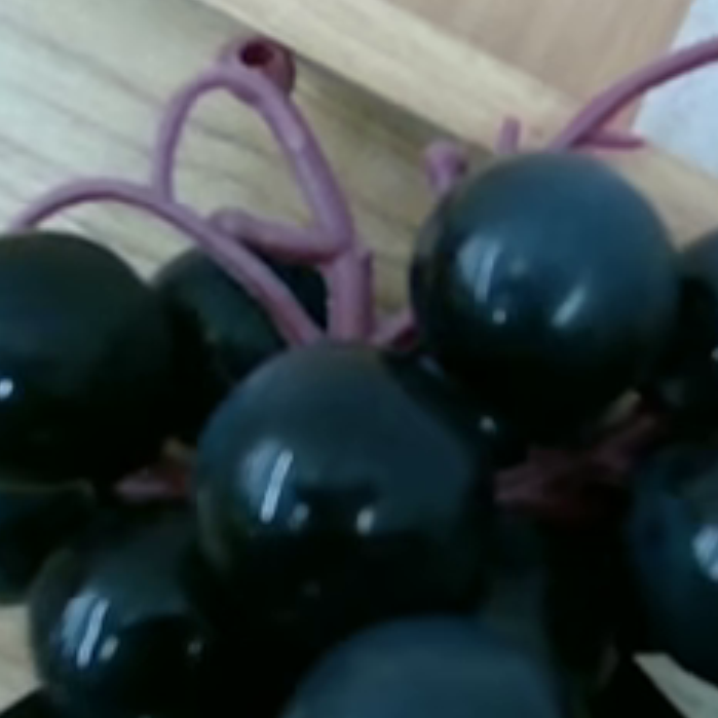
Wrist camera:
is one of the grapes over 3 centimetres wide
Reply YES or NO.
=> NO
